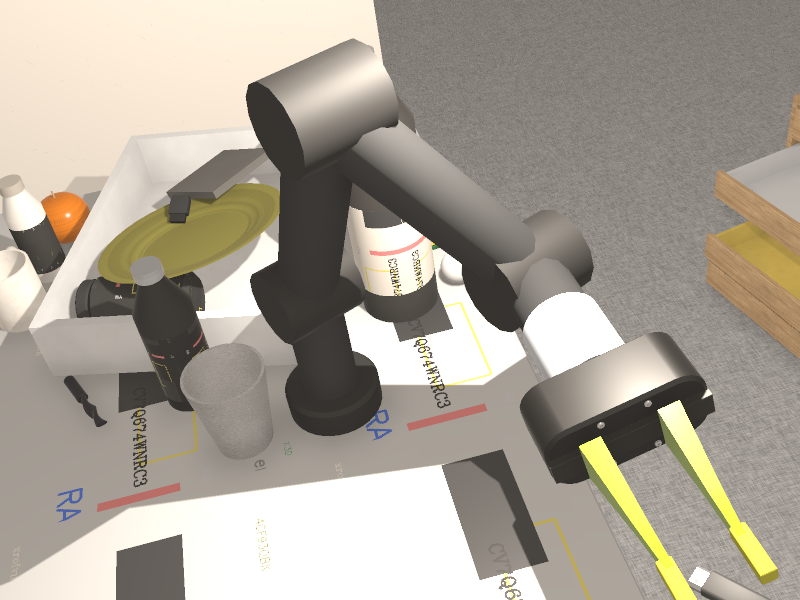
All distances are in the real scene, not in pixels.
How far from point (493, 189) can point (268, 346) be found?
5.700 ft

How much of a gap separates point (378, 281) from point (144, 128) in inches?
31.08

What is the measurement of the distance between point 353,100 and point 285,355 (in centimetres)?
44.7

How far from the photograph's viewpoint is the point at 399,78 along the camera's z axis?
3.247 meters

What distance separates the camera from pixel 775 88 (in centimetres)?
287.5

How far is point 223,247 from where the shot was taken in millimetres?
1080

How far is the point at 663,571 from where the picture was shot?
55.2 centimetres

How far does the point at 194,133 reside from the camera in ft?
4.272

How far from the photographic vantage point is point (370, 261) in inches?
39.77

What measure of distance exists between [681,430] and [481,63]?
9.191ft

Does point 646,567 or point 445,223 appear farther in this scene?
point 646,567

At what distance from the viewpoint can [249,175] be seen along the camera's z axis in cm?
133.6

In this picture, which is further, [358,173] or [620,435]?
[358,173]

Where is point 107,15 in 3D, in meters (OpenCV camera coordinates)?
(-0.469, -0.456, 1.498)

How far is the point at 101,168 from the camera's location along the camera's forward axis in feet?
5.447

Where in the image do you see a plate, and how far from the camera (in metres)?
[195, 236], 1.131 metres

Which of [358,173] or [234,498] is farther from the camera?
[234,498]

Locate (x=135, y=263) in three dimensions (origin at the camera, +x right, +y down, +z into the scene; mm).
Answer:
(-258, -36, 911)
